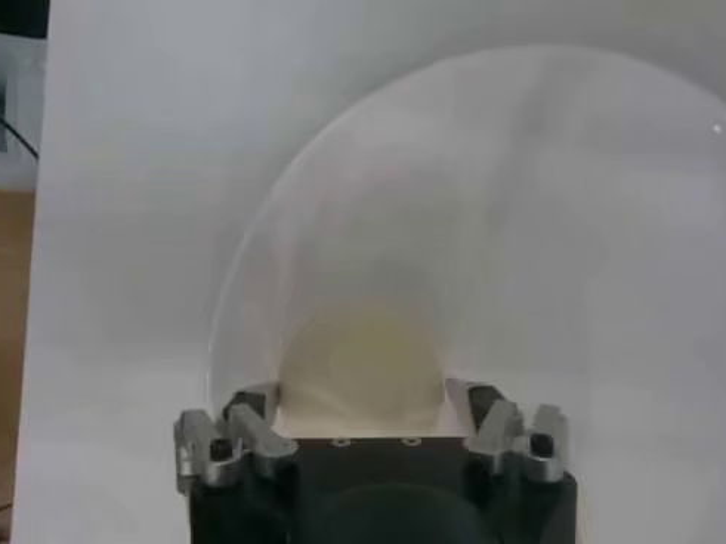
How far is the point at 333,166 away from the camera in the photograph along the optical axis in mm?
230

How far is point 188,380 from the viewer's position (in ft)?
0.799

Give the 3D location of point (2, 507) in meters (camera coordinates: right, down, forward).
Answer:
(-0.704, 0.459, 0.914)

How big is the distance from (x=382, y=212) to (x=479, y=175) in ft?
0.167

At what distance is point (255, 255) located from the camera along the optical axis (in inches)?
9.07

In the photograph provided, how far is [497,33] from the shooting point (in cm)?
24.9

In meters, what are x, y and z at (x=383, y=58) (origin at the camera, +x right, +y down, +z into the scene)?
(0.010, -0.106, 0.245)

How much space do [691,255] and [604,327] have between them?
0.057 m

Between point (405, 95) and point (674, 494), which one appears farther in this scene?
point (674, 494)

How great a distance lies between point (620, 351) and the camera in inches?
10.13

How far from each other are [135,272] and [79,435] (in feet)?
0.289

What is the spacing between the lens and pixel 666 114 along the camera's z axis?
0.240 m

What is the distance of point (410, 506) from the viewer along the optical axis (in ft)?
0.425

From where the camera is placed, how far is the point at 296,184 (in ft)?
0.747

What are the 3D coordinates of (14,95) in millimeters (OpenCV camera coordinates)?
(-515, -260, 699)

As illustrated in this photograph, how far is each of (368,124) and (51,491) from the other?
243 mm

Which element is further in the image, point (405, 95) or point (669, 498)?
point (669, 498)

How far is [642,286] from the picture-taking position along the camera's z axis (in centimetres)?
25.6

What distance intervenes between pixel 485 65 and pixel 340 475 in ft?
0.614

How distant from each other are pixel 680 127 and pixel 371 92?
0.493 ft
